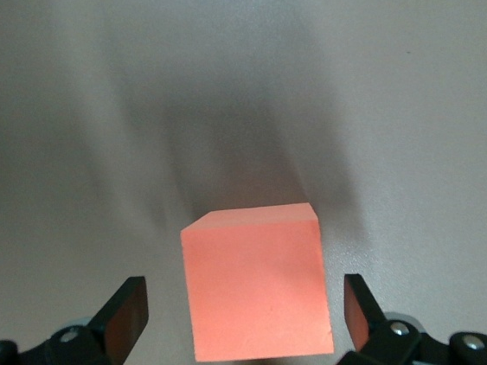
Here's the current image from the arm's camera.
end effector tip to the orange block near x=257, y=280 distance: 2.1 centimetres
